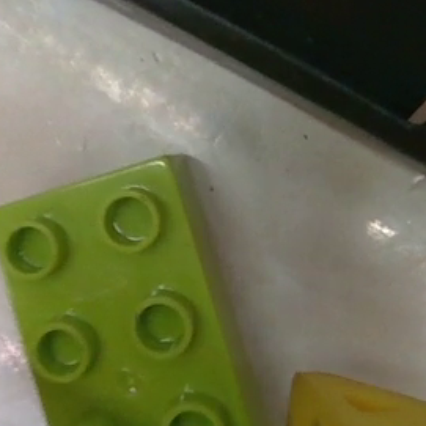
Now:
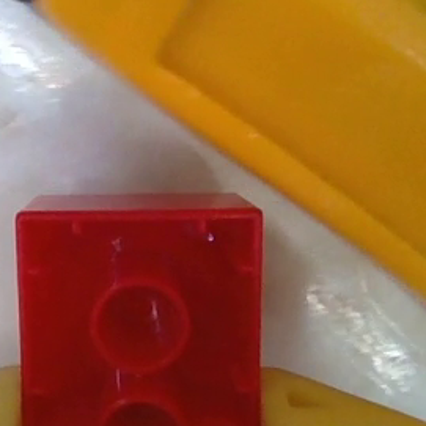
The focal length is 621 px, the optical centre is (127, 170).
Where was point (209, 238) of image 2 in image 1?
moved
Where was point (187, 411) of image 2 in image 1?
moved
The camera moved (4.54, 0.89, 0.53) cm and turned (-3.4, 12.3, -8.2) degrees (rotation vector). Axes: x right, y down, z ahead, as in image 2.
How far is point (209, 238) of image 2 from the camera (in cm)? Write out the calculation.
In image 1: it moved, so can't triangulate
Depth ≈ 7.8 cm
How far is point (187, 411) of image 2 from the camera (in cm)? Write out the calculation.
In image 1: it moved, so can't triangulate
Depth ≈ 8.1 cm
